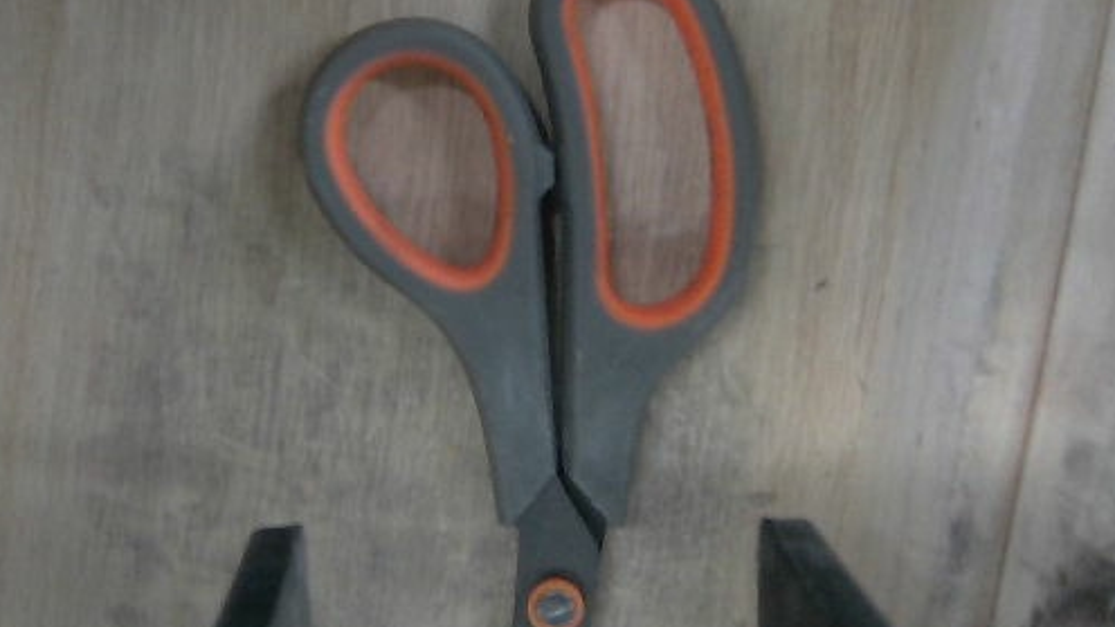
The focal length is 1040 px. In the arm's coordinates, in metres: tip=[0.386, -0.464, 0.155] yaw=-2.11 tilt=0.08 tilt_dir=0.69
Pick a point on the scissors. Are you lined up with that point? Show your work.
Scissors: pixel (565, 356)
Where the gripper would land: (531, 510)
Error right in the picture ~ 0.006 m
Error up in the picture ~ 0.028 m
Picture right, in the arm's axes = (cos(yaw), sin(yaw)) = (cos(-2.11), sin(-2.11)) = (-0.513, -0.858)
Picture up, in the arm's axes = (-sin(yaw), cos(yaw)) = (0.858, -0.513)
Move = error right * picture right + error up * picture up = 0.006 * (-0.513, -0.858) + 0.028 * (0.858, -0.513) = (0.021, -0.020) m
Goal = tip + move = (0.386, -0.464) + (0.021, -0.020) = (0.407, -0.484) m
Distance to move = sqrt(0.021**2 + (-0.020)**2) = 0.029 m
Lined up (within 0.02 m)? 0.029 >= 0.02, so no
